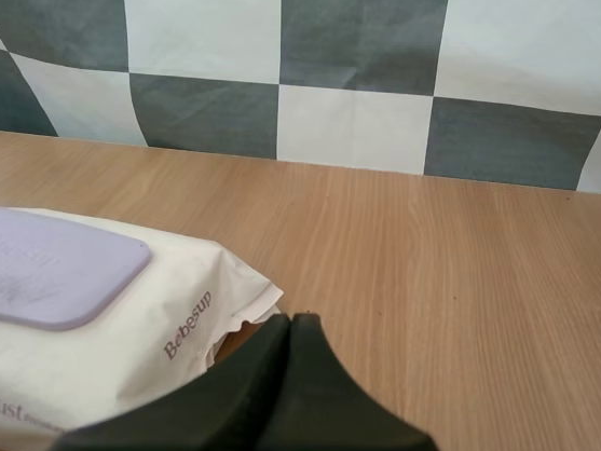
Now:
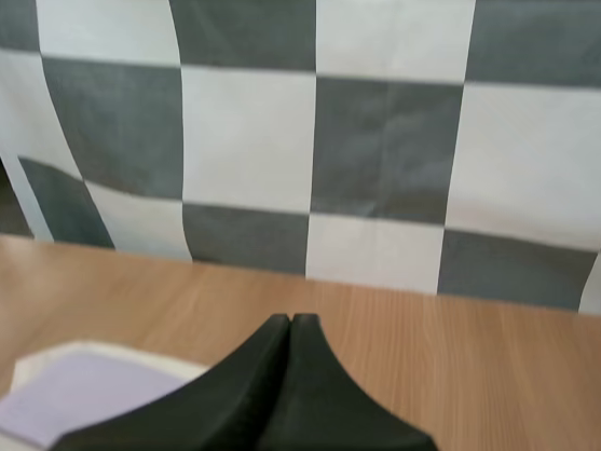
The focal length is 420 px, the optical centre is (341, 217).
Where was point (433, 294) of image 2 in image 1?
[419, 174]
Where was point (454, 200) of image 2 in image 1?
[445, 61]
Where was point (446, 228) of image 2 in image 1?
[435, 96]
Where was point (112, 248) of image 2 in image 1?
[54, 136]
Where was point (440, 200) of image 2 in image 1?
[429, 62]
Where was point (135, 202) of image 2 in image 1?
[73, 76]
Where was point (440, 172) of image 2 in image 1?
[430, 26]
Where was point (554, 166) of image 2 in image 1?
[563, 12]
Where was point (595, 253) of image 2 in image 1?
out of view
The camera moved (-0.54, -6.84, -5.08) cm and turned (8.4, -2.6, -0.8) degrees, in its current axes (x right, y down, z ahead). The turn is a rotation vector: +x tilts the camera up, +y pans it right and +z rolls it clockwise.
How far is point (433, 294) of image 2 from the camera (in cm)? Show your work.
Match in image 1: (419, 174)
Lens distortion: small
Corrected for the turn = (419, 174) rotated by (-8.4, 2.6, 0.8) degrees = (439, 237)
Disparity in y = 237 - 294 = -57 px
Pixels from centre = 237 - 217 = 20 px
Depth = (focal length · move down - pixels from centre · move ahead) / disparity = (420 · (-6.84) - 20 · (-5.08)) / (-57) = (-2872.8 - (-101.6)) / (-57) = -2771.2 / (-57) = 48.6 cm
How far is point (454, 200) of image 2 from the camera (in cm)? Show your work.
Match in image 1: (445, 61)
Lens distortion: small
Corrected for the turn = (445, 61) rotated by (-8.4, 2.6, 0.8) degrees = (462, 128)
Disparity in y = 128 - 200 = -72 px
Pixels from centre = 128 - 217 = -89 px
Depth = (focal length · move down - pixels from centre · move ahead) / disparity = (420 · (-6.84) - (-89) · (-5.08)) / (-72) = (-2872.8 - 452.12) / (-72) = -3324.92 / (-72) = 46.2 cm
